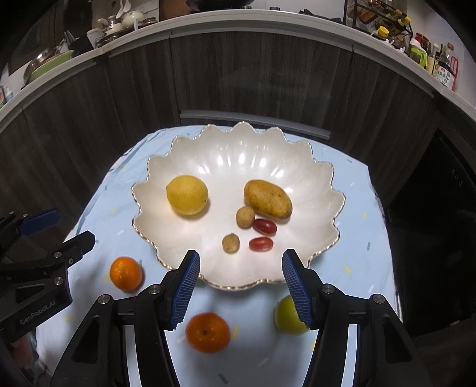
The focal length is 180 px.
<question>In this image, is the lemon at (186,194) narrower than 2cm?</question>
<answer>no</answer>
<question>Can you tell me which is farther away, the lemon at (186,194) or the green fruit at (288,316)?</question>
<answer>I'd go with the lemon.</answer>
<question>What depth does the camera see the small mango at (267,199) at?</question>
<answer>That's 24.6cm.</answer>
